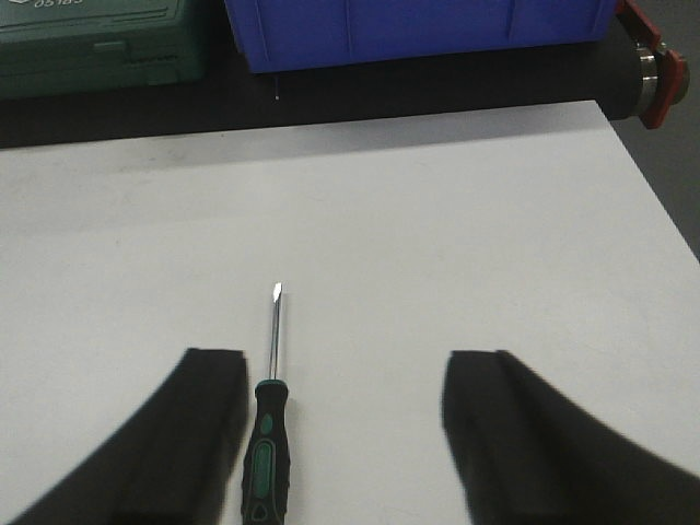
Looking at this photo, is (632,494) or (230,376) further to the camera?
(230,376)

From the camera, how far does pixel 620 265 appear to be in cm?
48.9

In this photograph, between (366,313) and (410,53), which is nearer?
(366,313)

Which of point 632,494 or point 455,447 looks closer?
point 632,494

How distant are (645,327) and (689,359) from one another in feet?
0.124

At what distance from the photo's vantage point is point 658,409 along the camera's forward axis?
0.399m

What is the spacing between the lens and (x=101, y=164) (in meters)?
0.639

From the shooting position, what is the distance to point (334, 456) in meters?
0.392

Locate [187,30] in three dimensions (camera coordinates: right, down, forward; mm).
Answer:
(-187, -250, 628)

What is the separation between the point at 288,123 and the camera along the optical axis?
0.663 metres

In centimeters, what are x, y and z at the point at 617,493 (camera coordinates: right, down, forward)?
(3.3, 3.0, 6.6)

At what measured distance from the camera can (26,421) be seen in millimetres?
426

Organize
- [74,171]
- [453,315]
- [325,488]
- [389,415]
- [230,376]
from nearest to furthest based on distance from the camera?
1. [230,376]
2. [325,488]
3. [389,415]
4. [453,315]
5. [74,171]

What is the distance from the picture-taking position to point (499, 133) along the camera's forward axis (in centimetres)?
62.6

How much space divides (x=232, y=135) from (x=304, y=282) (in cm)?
25.4

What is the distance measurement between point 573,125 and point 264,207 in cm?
36.6

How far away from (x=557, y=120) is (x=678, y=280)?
0.794 ft

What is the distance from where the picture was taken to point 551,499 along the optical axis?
0.073 metres

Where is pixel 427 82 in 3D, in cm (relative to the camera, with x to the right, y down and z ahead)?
(9.5, -20.0, 66.2)

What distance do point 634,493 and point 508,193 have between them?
51.8 centimetres

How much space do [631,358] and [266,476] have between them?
29.1cm

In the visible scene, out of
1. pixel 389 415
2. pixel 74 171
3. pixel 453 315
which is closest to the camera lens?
pixel 389 415

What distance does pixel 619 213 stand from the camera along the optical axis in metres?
0.531
